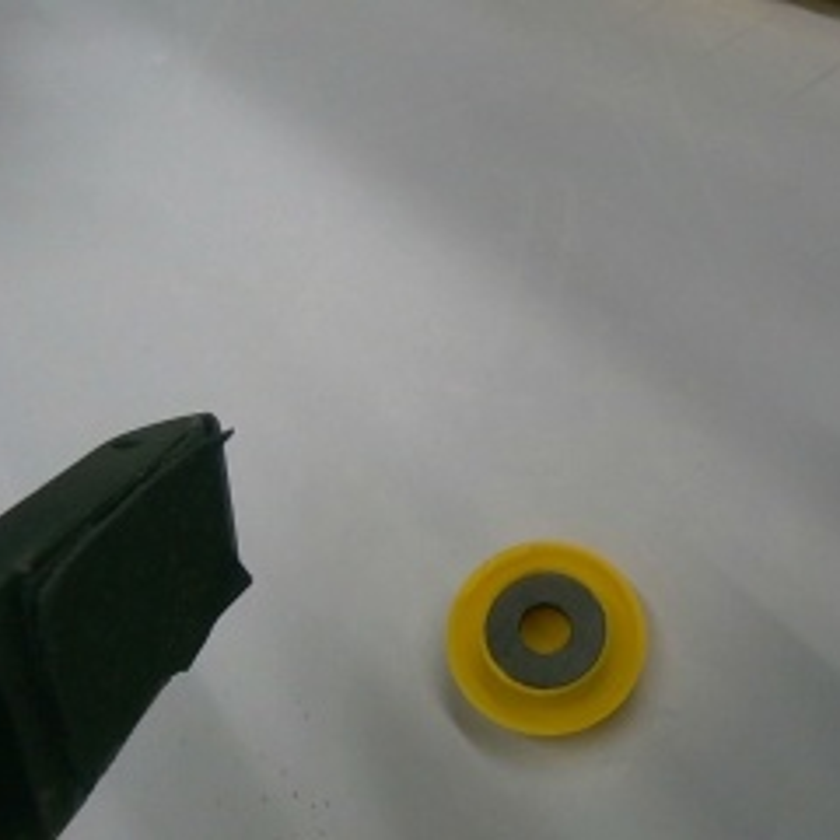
<question>Measure the width of the small yellow disc from the image. Tell me briefly.</question>
<answer>Just about 2.9 cm.</answer>
<question>What is the distance between the camera and the small yellow disc? Tell me briefly.</question>
<answer>Estimated at 10.7 cm.</answer>
